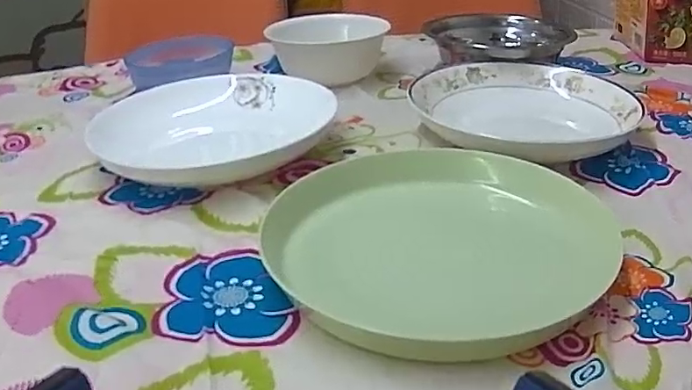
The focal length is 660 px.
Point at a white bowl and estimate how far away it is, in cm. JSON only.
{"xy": [328, 48], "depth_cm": 54.7}
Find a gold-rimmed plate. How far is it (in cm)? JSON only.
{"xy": [528, 112], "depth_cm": 50.1}
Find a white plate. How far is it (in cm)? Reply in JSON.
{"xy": [212, 130], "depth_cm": 50.2}
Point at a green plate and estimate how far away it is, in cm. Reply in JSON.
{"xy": [445, 253], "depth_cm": 33.5}
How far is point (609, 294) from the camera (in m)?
0.29
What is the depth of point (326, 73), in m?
0.57
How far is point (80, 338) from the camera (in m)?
0.29
